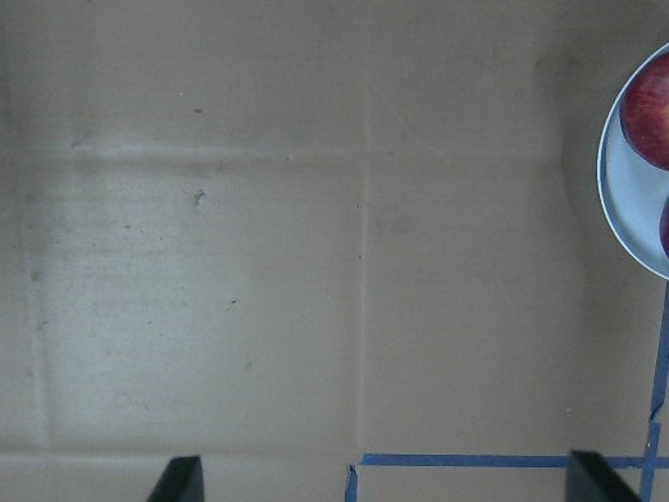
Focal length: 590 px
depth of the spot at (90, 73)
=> 41.4 cm
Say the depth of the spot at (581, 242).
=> 43.3 cm
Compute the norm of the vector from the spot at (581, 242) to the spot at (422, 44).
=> 18.4 cm
